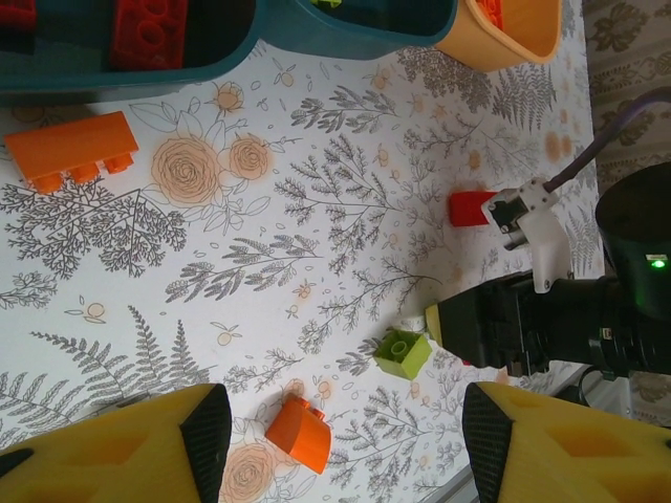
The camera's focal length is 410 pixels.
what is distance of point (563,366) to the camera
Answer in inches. 21.0 in
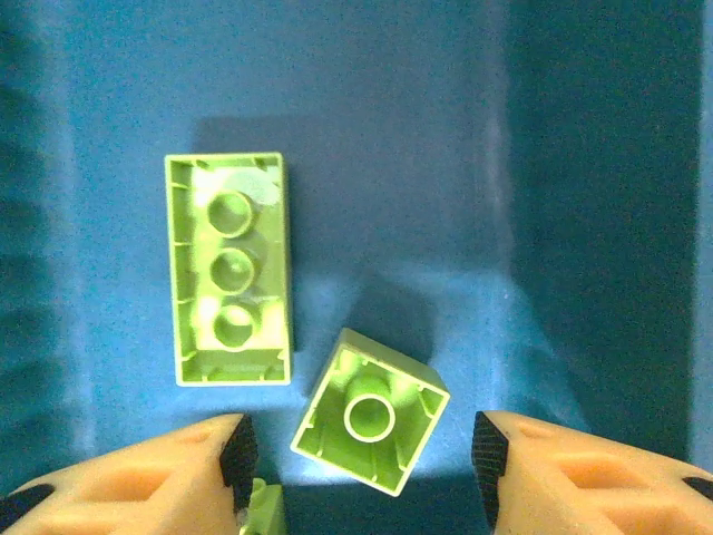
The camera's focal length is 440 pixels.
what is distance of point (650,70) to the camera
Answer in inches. 3.1 in
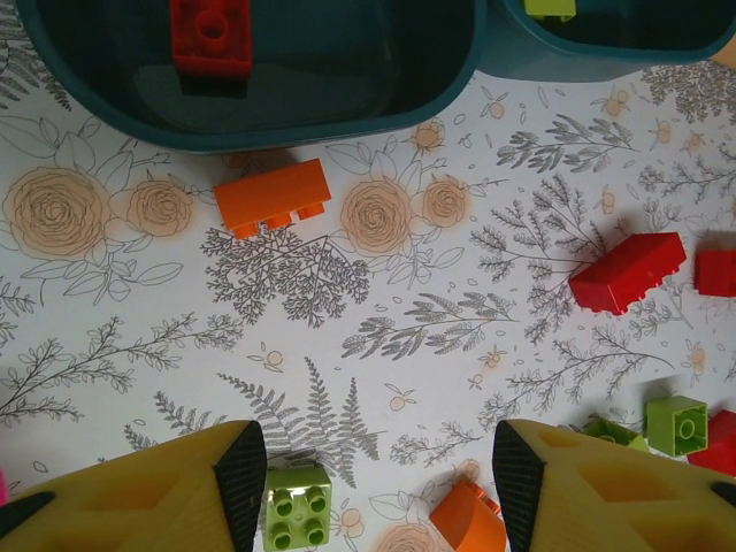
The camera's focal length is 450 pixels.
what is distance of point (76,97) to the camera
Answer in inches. 5.5 in
